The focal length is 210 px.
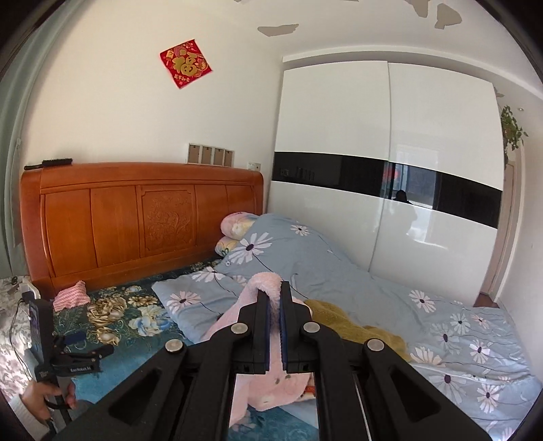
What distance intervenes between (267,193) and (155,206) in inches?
46.70

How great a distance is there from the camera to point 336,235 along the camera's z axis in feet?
5.46

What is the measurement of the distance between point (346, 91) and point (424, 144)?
2.540 feet

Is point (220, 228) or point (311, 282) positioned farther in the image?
point (220, 228)

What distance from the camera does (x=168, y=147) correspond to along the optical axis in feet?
3.71

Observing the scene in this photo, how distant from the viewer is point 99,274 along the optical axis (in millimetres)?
791

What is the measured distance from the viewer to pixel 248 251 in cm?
112.1

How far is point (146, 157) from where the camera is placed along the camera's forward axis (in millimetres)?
1031

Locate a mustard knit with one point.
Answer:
(353,322)

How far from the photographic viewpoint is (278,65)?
164.2 cm

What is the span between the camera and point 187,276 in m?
1.00

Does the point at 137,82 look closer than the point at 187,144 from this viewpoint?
Yes

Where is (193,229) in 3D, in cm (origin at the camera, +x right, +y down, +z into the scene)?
(-47.6, -1.9, 123.6)

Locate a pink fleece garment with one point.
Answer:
(268,285)

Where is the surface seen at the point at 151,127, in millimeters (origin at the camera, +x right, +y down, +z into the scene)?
(-722, -641, 996)

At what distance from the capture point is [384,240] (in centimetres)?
143.9

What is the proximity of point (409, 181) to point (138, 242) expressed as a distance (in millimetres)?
1824

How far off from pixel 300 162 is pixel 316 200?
385mm

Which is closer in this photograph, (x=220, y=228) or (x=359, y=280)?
(x=359, y=280)
